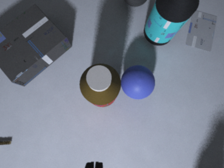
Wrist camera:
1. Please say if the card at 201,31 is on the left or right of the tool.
right
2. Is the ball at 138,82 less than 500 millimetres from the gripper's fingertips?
yep
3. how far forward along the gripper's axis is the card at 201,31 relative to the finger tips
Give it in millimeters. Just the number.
320
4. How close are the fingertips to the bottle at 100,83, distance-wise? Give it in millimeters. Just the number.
123
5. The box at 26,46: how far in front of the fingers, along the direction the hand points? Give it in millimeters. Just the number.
244
